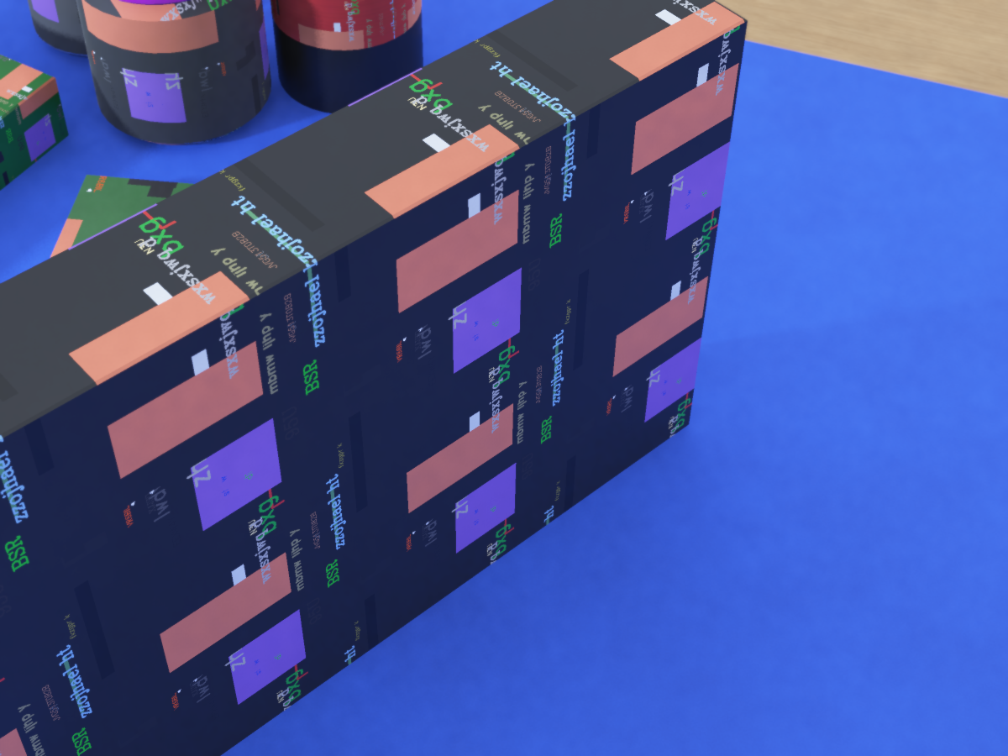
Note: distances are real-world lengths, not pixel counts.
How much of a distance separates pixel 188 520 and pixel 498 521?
165 mm

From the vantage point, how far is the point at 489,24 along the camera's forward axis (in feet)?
2.927

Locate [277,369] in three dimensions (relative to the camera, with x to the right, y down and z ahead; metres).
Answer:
(-0.066, -0.003, 0.482)

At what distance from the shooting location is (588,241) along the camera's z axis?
0.559 metres

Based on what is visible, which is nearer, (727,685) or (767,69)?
(727,685)

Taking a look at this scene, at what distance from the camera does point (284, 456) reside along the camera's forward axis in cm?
51.0

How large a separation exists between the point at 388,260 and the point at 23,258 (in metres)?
0.334

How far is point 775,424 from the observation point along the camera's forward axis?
700mm

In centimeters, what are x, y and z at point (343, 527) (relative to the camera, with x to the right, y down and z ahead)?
(-5.4, 5.1, 55.7)

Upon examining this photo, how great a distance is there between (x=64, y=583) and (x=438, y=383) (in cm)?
14.0

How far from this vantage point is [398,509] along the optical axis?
57.5 centimetres

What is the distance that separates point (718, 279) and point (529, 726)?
252 millimetres

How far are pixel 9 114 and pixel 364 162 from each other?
1.141 ft

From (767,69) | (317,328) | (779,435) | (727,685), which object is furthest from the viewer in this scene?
(767,69)

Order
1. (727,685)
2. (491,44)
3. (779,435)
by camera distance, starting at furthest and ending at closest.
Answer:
(779,435) → (727,685) → (491,44)

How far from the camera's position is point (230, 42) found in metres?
0.784

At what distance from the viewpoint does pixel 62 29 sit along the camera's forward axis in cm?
85.2

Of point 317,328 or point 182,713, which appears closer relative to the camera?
point 317,328

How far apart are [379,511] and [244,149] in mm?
310

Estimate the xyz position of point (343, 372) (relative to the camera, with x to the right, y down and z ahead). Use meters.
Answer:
(-0.049, -0.002, 0.506)

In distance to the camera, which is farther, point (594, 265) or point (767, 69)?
point (767, 69)

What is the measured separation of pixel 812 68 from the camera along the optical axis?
0.869m

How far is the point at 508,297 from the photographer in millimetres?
545
